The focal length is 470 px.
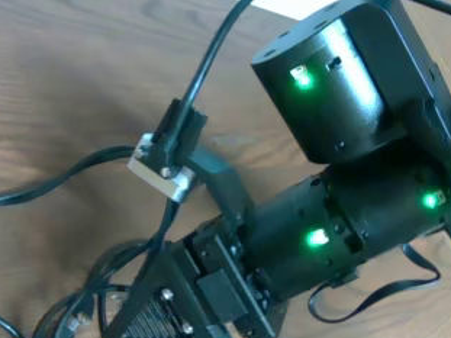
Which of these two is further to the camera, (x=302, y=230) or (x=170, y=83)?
(x=170, y=83)

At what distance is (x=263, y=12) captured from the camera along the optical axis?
3.078 ft

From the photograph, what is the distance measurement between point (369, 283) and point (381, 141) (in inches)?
20.68

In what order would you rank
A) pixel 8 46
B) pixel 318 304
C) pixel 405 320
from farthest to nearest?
pixel 405 320, pixel 318 304, pixel 8 46

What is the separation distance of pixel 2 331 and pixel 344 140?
0.29 metres

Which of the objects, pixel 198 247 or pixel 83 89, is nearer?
pixel 198 247

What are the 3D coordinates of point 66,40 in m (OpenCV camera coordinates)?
(-0.183, -0.147, 0.549)

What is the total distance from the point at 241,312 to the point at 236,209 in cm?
6.1

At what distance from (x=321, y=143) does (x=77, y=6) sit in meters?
0.47

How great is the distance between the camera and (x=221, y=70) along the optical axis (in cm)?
73.1

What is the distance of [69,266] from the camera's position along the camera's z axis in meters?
0.41

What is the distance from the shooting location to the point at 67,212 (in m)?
0.43

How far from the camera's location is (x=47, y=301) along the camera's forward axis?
1.235 feet

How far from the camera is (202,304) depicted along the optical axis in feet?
0.80

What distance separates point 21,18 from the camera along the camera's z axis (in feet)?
1.71

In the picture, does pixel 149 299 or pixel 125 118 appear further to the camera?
pixel 125 118

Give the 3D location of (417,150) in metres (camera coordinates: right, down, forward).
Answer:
(0.092, -0.009, 0.229)

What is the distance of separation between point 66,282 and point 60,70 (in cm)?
24.2

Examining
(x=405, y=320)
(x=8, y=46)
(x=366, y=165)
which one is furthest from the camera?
(x=405, y=320)

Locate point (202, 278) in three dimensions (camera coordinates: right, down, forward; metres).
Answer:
(-0.012, 0.057, 0.243)

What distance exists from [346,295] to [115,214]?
0.35 meters

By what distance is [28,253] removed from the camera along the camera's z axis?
15.29 inches

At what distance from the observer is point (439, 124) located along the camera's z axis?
0.679ft
